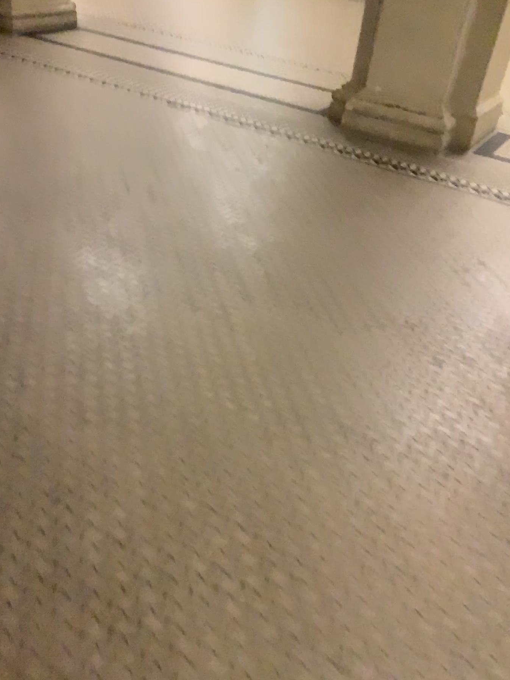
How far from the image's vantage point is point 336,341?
6.89 ft

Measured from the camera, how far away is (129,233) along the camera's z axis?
8.53ft

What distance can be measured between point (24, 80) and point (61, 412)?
3640 millimetres

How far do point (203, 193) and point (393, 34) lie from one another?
1851 mm

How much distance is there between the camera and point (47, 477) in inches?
58.3

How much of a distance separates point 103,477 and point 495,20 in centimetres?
377

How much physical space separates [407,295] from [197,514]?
53.7 inches

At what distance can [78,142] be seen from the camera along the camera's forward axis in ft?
11.4

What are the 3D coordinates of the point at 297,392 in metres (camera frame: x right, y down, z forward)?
(0.13, 0.16, 1.85)

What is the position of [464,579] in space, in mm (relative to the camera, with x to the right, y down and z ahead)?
(475, 544, 1379)

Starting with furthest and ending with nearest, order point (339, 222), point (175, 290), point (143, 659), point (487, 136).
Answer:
point (487, 136), point (339, 222), point (175, 290), point (143, 659)

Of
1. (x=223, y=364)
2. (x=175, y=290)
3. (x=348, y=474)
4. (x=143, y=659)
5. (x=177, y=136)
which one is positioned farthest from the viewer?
(x=177, y=136)

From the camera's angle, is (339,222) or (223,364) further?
(339,222)

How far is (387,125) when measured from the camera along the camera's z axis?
13.3ft

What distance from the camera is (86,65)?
4.88m

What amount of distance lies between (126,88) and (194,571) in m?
4.07

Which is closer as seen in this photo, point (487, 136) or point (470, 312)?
point (470, 312)

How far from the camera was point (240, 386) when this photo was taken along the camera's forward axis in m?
1.85

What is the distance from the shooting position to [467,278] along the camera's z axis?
2.61 m

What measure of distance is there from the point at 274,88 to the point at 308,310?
11.0 ft

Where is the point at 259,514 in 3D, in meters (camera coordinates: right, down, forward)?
(0.01, 0.42, 1.47)

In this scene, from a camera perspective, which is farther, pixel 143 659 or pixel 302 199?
pixel 302 199

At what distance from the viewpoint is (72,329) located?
1.98m
